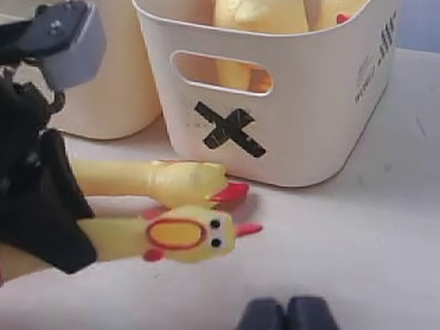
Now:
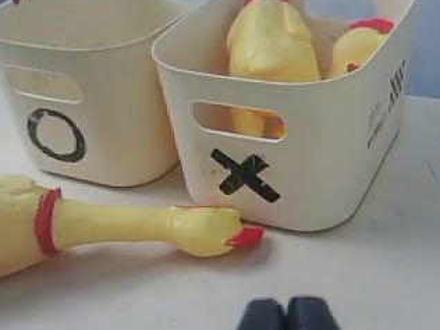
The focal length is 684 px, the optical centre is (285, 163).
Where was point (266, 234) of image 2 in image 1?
[252, 190]
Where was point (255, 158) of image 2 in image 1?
[240, 112]
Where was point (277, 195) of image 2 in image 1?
[263, 150]
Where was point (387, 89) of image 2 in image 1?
[377, 42]
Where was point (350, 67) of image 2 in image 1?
[339, 18]
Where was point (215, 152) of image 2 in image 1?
[199, 105]
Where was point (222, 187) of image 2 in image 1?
[206, 141]
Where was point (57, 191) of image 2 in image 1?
hidden
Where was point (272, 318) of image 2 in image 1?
on the gripper
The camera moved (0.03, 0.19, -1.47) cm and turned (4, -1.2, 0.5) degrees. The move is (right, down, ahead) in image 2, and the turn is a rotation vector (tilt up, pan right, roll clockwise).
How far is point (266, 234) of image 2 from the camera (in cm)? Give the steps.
Same point in image 1: (252, 190)
Lens distortion: small
With the camera's turn undone = (252, 190) rotated by (-4, 1.2, -0.5) degrees = (267, 238)
Parallax in y = 238 - 234 = 4 px, too small to triangulate
Estimated depth ≈ 56.5 cm
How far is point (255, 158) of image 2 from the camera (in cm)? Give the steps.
Same point in image 1: (240, 112)
Lens distortion: small
With the camera's turn undone = (240, 112) rotated by (-4, 1.2, -0.5) degrees = (254, 160)
Parallax in y = 160 - 158 = 2 px, too small to triangulate
Estimated depth ≈ 52.2 cm
